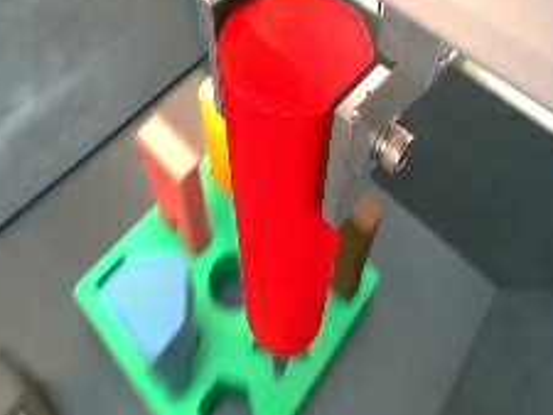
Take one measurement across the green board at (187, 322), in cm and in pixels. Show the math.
True span ≈ 24.1 cm
Edge pixels: (96, 264), (305, 398)
Apparent span = √((305 − 96)² + (398 − 264)²) = 248 px
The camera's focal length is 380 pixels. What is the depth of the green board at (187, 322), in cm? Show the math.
Depth = focal length × true span / apparent span = 380 × 24.1 / 248 = 36.9 cm
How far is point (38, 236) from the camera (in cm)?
48.1
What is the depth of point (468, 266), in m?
0.470
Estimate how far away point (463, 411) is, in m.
0.379
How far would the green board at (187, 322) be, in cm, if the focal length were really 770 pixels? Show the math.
Depth = focal length × true span / apparent span = 770 × 24.1 / 248 = 74.8 cm
